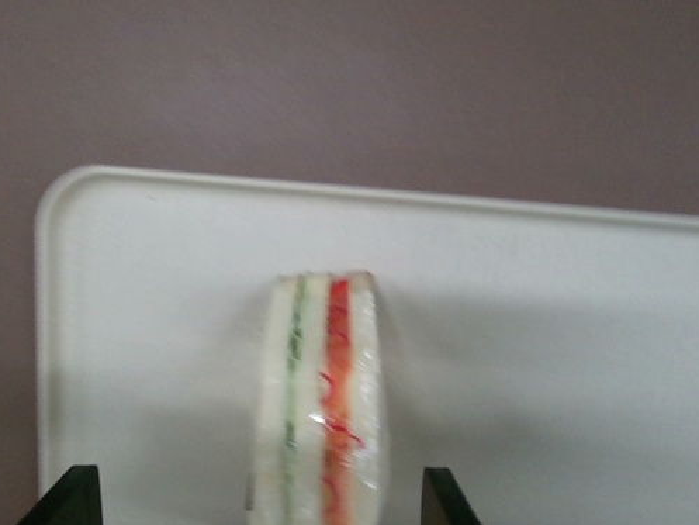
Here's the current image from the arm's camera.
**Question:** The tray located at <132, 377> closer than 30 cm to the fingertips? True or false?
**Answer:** true

